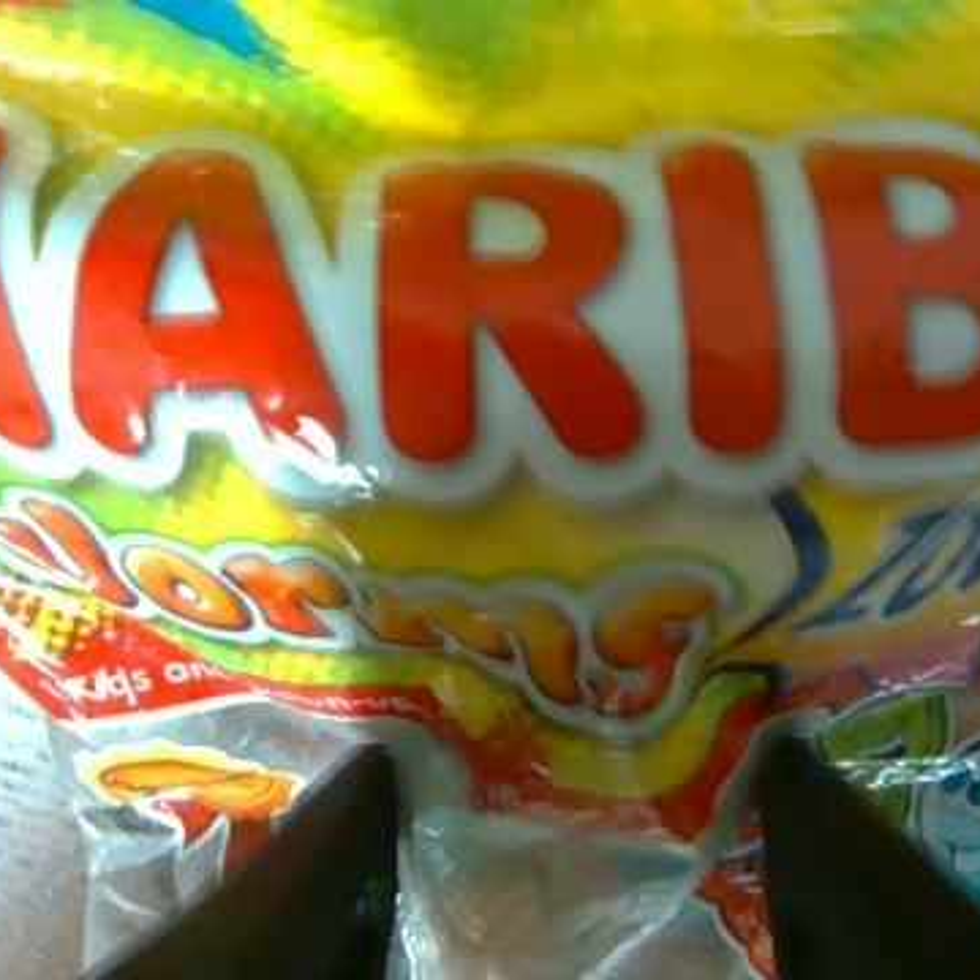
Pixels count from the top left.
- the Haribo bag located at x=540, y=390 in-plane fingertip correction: 1 millimetre to the left, then 53 millimetres up.
